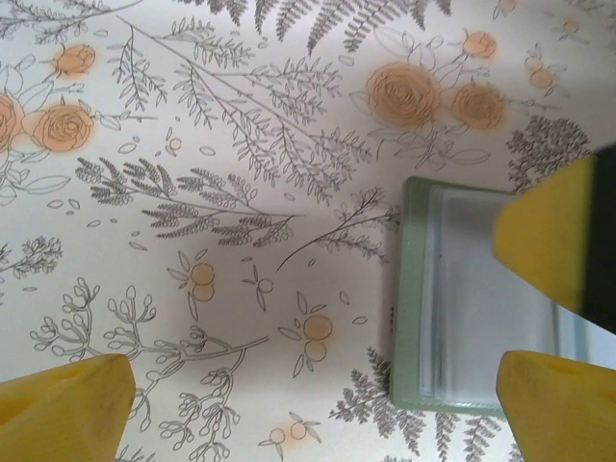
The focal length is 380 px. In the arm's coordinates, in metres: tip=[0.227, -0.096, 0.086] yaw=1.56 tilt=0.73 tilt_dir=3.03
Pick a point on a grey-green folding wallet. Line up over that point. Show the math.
Grey-green folding wallet: at (465, 312)
Spot straight below the gripper: (303, 355)
Error right in the picture ≈ 0.075 m
Error up in the picture ≈ 0.018 m
Picture right, in the arm's axes = (cos(yaw), sin(yaw)) = (cos(1.56), sin(1.56)) = (0.011, 1.000)
Picture up, in the arm's axes = (-sin(yaw), cos(yaw)) = (-1.000, 0.011)
Move = error right * picture right + error up * picture up = 0.075 * (0.011, 1.000) + 0.018 * (-1.000, 0.011) = (-0.017, 0.075) m
Goal = tip + move = (0.227, -0.096) + (-0.017, 0.075) = (0.210, -0.021) m
Distance to move = sqrt((-0.017)^2 + 0.075^2) = 0.077 m
Already lined up (within 0.02 m)? 0.077 >= 0.02, so no
